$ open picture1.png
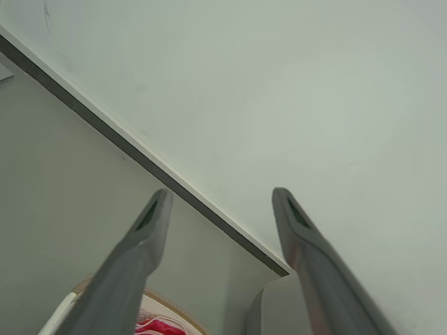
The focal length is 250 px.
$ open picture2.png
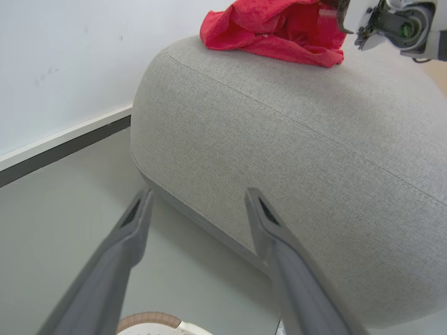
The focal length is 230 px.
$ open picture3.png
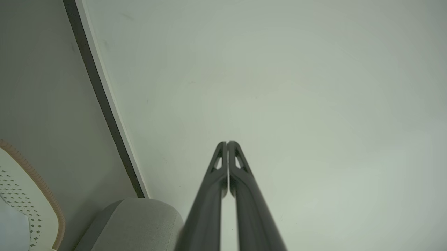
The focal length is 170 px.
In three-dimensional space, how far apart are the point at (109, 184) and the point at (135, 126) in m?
0.275 m or so.
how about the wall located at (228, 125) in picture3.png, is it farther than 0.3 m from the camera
Yep.
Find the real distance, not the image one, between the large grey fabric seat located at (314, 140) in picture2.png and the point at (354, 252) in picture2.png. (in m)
My estimate is 0.150 m.
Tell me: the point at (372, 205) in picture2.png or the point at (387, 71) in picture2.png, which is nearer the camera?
The point at (372, 205) in picture2.png is nearer.
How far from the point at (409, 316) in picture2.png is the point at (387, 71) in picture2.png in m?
The distance is about 0.381 m.
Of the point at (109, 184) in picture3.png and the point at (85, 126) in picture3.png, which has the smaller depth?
It's the point at (85, 126) in picture3.png.
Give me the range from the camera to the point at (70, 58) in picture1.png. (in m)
It's roughly 0.615 m from the lens.
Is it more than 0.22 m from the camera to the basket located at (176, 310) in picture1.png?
Yep.
